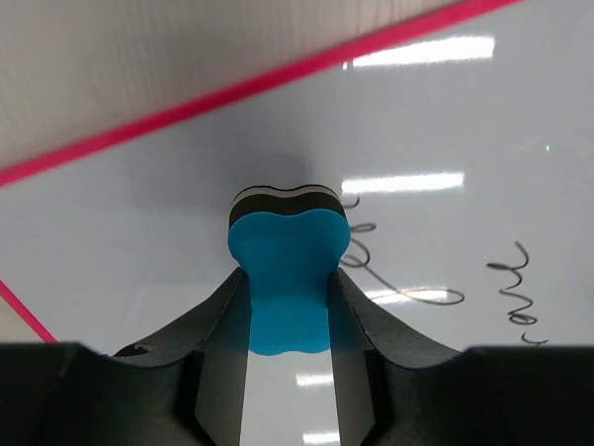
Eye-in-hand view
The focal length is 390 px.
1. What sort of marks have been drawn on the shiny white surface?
Dark, looping squiggles that look like coils.
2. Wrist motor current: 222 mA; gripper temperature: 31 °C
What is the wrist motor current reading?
The wrist motor current is 222 mA.
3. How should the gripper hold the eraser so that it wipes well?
Grip it firmly by its narrow middle and keep its wiping pad flat against the surface.
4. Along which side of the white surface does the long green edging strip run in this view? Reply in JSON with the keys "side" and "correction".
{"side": "upper left", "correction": "The long edging strip is pinkish red, not green."}
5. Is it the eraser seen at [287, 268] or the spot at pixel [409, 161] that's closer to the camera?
That would be the eraser seen at [287, 268].
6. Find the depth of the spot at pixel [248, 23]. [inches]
That's 5.5 inches.
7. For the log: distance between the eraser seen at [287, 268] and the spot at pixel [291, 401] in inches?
That's roughly 5.6 inches.
